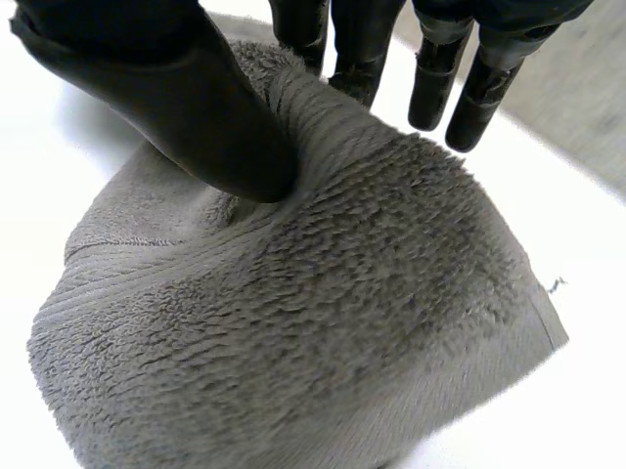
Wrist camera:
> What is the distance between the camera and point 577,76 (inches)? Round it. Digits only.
23
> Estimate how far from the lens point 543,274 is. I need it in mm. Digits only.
384
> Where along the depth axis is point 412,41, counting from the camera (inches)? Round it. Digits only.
30
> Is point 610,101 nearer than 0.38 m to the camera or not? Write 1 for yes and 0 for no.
0
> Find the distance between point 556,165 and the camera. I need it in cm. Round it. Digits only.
58
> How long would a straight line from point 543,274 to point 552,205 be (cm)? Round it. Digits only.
14
